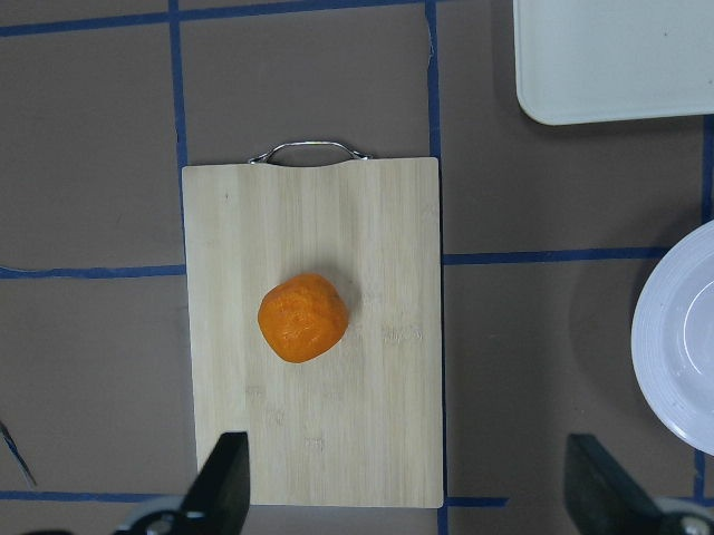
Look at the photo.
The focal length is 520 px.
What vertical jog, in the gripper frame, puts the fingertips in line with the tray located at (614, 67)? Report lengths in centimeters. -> Roughly 20.2 cm up.
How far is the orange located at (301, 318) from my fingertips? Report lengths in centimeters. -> My estimate: 27.1 cm.
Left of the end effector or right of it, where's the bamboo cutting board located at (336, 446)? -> Left, I think.
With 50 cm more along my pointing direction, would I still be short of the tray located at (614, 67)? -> No
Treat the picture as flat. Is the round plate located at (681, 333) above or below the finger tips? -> In the picture, the round plate located at (681, 333) is above the finger tips.
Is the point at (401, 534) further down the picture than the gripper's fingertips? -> Yes.
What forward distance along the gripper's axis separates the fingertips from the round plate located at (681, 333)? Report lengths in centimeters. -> It's 30.1 cm.
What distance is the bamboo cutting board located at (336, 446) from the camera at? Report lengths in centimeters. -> It's 50.3 cm away.
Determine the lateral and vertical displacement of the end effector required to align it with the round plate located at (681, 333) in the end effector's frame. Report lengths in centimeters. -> The gripper should go 27.2 cm right and 3.4 cm down.
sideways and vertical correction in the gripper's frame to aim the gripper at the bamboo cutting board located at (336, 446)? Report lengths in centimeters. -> Go 3.8 cm left and 15.2 cm down.
